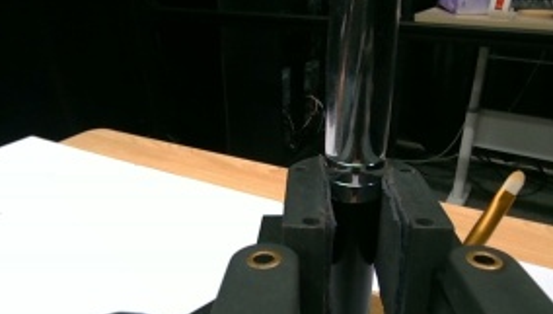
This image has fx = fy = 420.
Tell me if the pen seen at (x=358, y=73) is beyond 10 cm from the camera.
no

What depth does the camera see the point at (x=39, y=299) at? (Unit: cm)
31.4 cm

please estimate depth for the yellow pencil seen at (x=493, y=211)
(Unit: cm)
15.5 cm

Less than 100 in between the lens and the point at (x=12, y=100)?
yes

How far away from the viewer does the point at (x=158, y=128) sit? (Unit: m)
1.605 m

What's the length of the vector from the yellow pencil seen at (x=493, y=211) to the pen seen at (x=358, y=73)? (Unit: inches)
4.1 in

